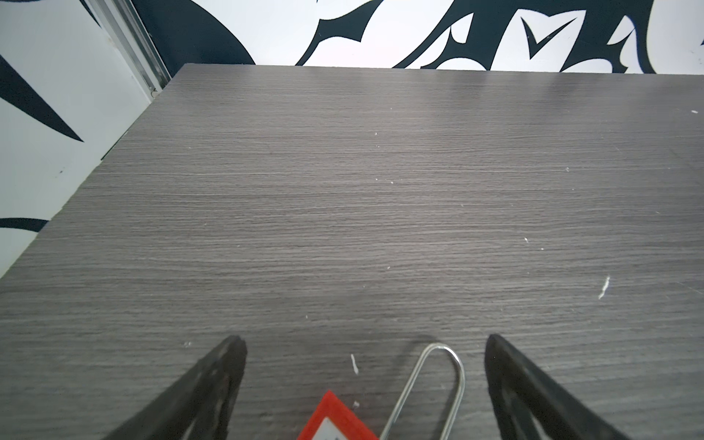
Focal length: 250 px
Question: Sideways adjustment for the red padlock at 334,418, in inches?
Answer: Left 0.5 inches.

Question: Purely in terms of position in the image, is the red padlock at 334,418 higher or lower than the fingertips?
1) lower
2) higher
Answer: 1

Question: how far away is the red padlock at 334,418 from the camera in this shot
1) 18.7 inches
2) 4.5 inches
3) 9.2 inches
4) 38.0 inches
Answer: 2

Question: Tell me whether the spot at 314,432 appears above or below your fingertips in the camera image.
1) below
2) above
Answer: 1

